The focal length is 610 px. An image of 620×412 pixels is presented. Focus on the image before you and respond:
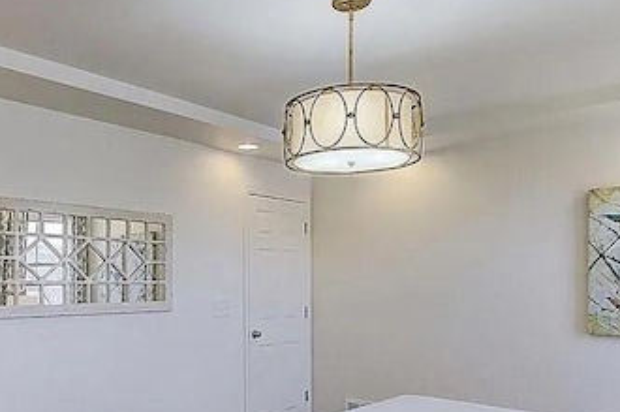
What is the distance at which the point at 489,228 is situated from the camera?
14.6 feet

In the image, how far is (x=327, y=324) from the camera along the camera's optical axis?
509 centimetres

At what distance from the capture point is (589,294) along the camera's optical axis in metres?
4.02

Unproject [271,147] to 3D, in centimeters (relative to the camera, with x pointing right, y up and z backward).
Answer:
(-30, 42, -449)

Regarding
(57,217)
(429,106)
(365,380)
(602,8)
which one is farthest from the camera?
(365,380)

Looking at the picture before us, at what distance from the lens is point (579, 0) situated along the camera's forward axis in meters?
2.67

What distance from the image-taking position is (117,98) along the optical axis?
3.24 m

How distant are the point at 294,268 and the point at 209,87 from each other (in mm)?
2028

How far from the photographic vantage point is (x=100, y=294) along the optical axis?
3515 mm

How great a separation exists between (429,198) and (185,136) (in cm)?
186

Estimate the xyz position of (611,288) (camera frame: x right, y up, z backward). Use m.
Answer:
(1.76, -0.51, -3.94)

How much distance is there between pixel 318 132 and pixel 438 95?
1.80 meters

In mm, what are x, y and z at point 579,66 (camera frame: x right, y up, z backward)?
(1328, 684, -3434)

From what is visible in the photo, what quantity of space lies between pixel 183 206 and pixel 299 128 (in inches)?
80.7

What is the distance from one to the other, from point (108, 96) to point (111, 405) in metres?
1.82

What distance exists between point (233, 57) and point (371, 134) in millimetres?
1141

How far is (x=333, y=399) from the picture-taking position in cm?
499

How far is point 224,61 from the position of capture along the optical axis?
3.08m

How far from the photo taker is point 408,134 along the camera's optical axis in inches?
89.3

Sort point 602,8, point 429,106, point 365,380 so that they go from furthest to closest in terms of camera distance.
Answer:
1. point 365,380
2. point 429,106
3. point 602,8

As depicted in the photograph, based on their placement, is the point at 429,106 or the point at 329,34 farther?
the point at 429,106

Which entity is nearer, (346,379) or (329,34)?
(329,34)

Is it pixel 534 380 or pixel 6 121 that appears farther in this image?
pixel 534 380
